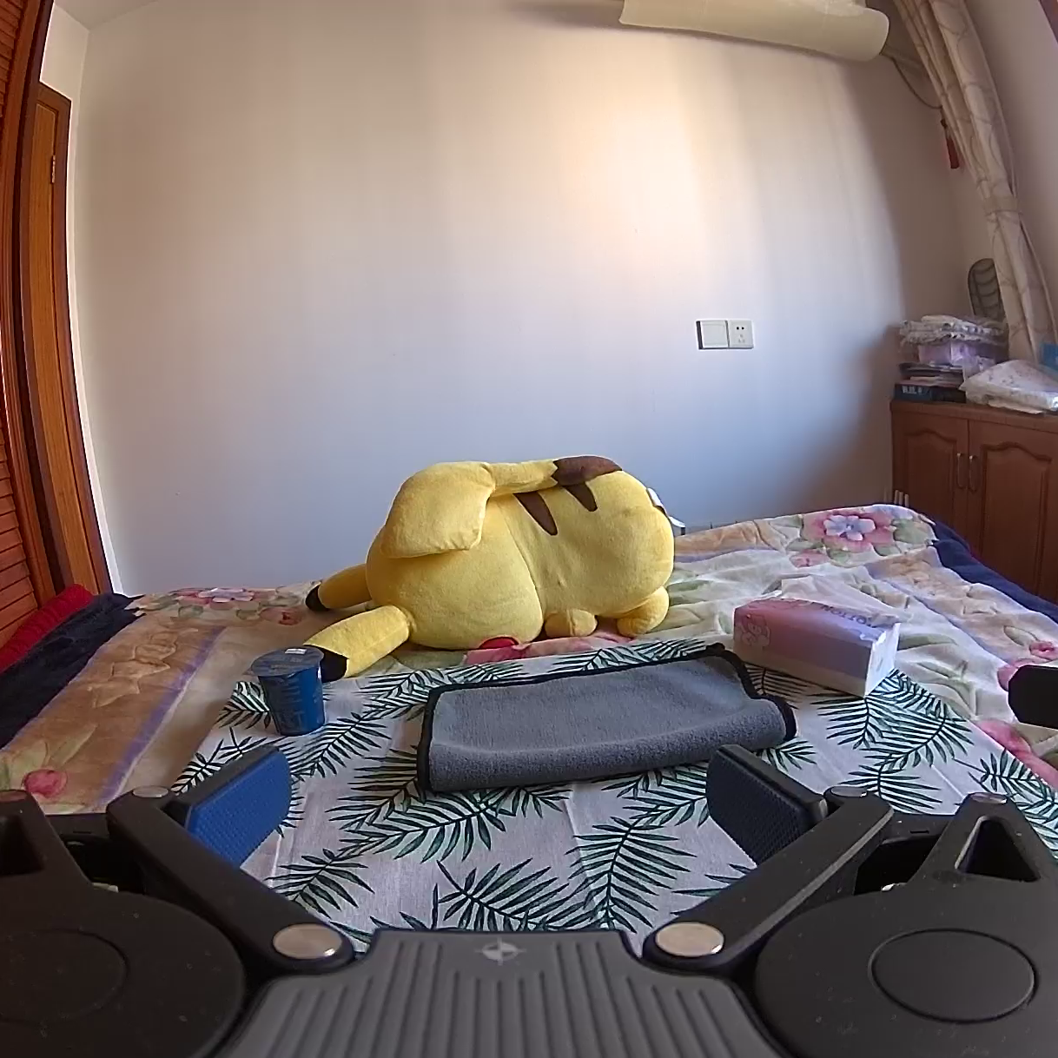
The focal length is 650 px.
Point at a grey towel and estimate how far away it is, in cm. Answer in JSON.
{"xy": [658, 715], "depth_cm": 50.1}
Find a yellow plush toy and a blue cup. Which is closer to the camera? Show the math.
Yellow plush toy: at (485, 551), depth ≈ 71.5 cm
Blue cup: at (291, 676), depth ≈ 51.7 cm
Depths: 51.7 < 71.5
Closer to the camera: blue cup
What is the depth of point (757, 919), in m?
0.062
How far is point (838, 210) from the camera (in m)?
1.459
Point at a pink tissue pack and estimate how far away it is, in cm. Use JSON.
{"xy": [842, 649], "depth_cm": 50.3}
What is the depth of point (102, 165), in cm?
131.3
